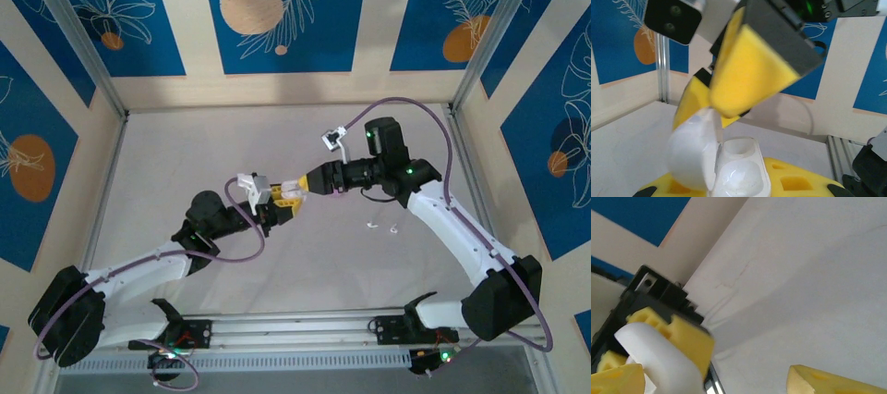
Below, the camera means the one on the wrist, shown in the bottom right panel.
Centering the tool tip on the case at (664, 370) calls for a sideways translation of 0.021 m left.
For the arm to point straight at the case at (664, 370), its up/down shift in the gripper's own frame is 0.003 m up.
